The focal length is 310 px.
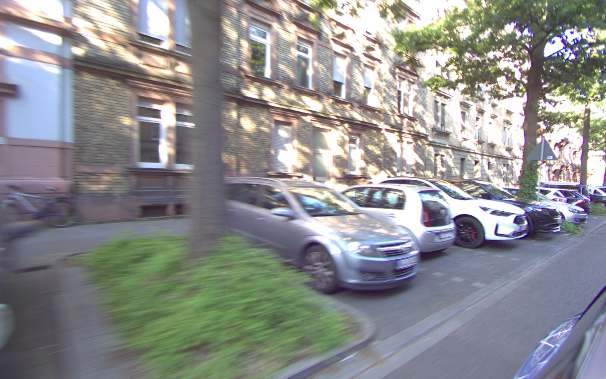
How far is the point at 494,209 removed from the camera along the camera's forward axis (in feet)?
23.5

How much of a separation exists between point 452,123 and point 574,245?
16131mm

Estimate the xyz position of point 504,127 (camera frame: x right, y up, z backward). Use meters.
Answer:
(19.42, 5.30, -29.67)

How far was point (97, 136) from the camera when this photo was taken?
8.39m

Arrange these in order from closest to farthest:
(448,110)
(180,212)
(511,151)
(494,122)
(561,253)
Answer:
(561,253), (180,212), (448,110), (494,122), (511,151)

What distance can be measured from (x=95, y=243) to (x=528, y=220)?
9.17 metres

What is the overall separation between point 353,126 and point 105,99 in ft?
34.5

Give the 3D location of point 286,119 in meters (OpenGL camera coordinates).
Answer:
(-0.53, 2.60, -12.82)

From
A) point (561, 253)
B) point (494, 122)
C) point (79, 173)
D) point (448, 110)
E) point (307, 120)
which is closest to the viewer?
point (561, 253)

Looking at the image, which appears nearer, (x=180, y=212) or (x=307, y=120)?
(x=180, y=212)

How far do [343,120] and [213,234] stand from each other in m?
10.3

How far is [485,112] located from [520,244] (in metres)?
22.7

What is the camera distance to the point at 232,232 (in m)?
5.87

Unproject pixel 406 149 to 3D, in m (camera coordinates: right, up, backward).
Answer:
(6.35, 2.04, -18.48)

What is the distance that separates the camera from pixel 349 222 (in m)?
4.33

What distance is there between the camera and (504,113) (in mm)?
29643

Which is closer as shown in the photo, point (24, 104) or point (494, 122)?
point (24, 104)

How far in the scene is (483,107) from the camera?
25859 millimetres

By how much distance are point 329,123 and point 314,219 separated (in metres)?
10.5

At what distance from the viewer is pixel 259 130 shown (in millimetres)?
11897

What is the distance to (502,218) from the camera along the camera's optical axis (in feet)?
23.3

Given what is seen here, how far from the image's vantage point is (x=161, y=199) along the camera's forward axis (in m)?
9.46

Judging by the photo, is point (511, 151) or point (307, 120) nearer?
point (307, 120)
